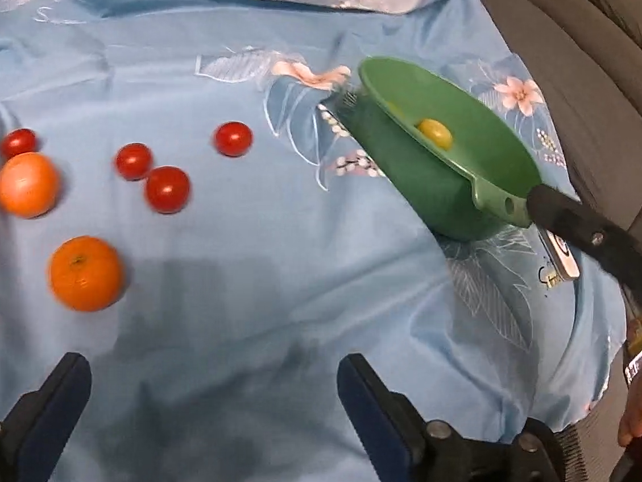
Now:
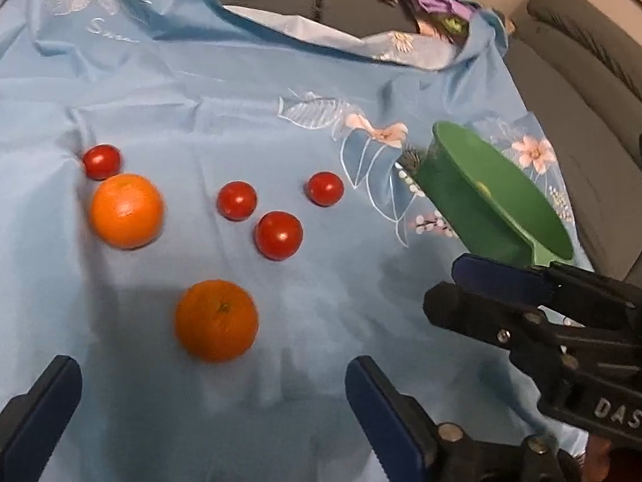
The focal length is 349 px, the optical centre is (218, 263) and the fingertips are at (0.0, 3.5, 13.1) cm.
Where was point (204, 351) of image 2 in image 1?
[70, 301]
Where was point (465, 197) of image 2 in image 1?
[391, 133]
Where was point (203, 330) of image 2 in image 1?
[64, 282]
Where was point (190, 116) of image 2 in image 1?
[103, 88]
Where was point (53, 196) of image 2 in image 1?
out of view
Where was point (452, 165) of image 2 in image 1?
[374, 100]
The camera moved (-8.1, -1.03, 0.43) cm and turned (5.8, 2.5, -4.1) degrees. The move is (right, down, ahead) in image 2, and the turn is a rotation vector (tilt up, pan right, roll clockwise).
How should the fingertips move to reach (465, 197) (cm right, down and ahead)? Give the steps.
In image 1: (391, 133)
Lens distortion: too large to triangulate
Depth ≈ 22.7 cm
Right of the camera ≈ 19.9 cm
Down from the camera ≈ -5.3 cm
Offset = (right, down, depth) − fingertips = (19.9, -5.3, 22.7) − (0.0, 3.5, 13.1) = (19.9, -8.8, 9.6) cm
If I closed now, would that point be between the fingertips? no
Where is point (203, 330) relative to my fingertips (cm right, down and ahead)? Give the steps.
In image 1: (64, 282)
Lens distortion: too large to triangulate
Depth ≈ 15.7 cm
Right of the camera = (x − centre x) × depth / focal length = (203 − 218) × 15.7 / 349 = -0.7 cm
Down from the camera = (y − centre y) × depth / focal length = (330 − 263) × 15.7 / 349 = 3.0 cm
Offset = (right, down, depth) − fingertips = (-0.7, 3.0, 15.7) − (0.0, 3.5, 13.1) = (-0.7, -0.5, 2.6) cm
If I closed now, would that point be between the fingertips? no
